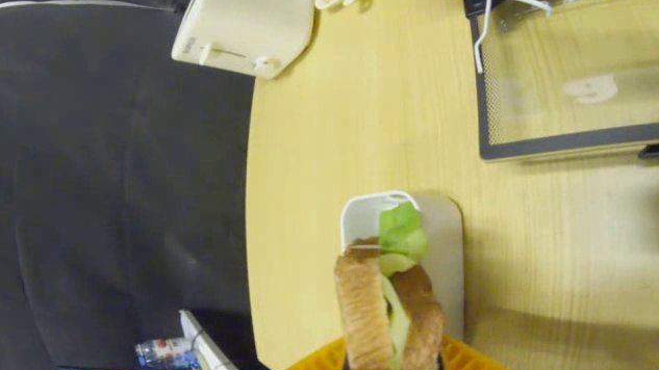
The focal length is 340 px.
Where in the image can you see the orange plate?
I can't find the orange plate in this picture.
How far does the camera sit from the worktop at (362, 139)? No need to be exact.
The camera is 294 millimetres from the worktop at (362, 139).
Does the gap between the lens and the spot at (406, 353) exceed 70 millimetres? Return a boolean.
True
